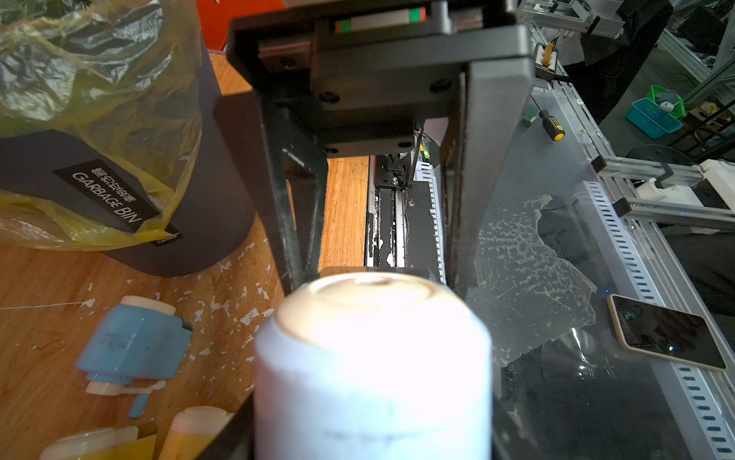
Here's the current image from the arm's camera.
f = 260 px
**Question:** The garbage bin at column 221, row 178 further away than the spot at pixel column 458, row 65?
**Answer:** Yes.

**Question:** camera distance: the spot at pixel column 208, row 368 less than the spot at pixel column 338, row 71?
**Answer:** No.

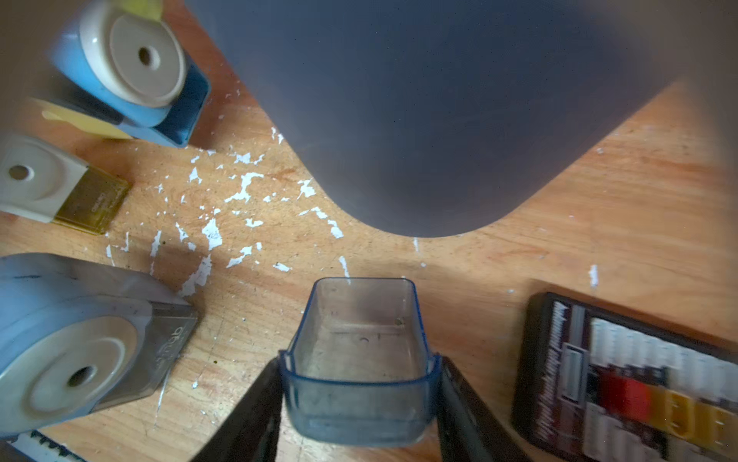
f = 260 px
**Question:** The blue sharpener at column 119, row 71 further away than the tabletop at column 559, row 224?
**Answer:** No.

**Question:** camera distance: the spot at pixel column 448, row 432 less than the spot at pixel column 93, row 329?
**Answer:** Yes.

